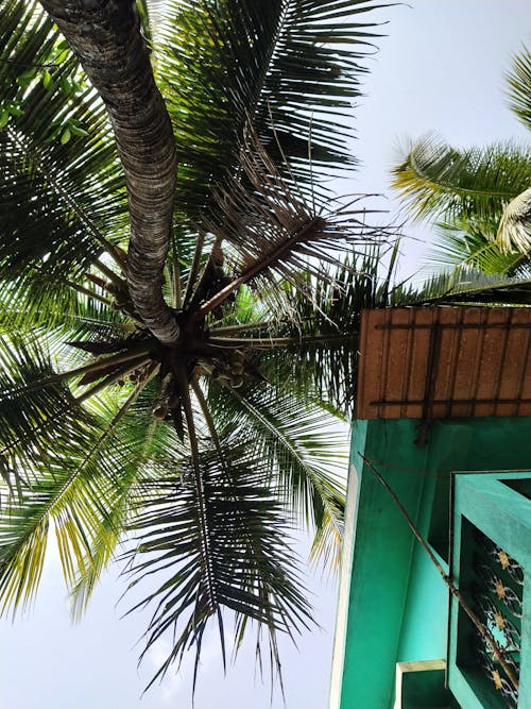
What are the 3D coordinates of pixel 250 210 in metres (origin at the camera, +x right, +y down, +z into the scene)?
(-0.08, -0.78, 3.02)

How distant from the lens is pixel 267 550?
13.1 ft

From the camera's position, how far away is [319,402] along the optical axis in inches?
203

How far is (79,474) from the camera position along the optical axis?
4707 millimetres

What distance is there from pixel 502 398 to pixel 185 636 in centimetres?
257

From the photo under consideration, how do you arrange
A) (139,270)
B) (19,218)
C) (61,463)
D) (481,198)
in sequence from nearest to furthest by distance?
(139,270), (19,218), (61,463), (481,198)

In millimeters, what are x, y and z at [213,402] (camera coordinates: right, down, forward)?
(-557, 517, 6023)

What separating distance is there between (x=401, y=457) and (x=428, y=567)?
78cm

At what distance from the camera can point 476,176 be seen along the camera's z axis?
632 centimetres

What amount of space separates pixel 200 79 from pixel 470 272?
264cm

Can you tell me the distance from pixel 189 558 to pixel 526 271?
494 centimetres

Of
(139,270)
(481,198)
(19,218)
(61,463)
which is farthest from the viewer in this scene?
(481,198)

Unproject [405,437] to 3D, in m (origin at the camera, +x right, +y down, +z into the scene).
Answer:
(0.95, 0.57, 3.81)

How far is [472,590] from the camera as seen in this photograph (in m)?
3.05

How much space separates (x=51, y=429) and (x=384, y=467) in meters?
2.49

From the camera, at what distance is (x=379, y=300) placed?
4.35 metres

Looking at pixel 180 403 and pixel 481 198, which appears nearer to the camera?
pixel 180 403

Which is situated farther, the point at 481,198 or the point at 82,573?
the point at 481,198

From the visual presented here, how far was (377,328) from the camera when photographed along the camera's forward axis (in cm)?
356

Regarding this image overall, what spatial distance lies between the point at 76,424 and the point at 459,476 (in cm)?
287

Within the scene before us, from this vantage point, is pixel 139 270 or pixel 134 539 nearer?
pixel 139 270

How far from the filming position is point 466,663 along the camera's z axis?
9.79 feet

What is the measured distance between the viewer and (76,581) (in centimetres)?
582
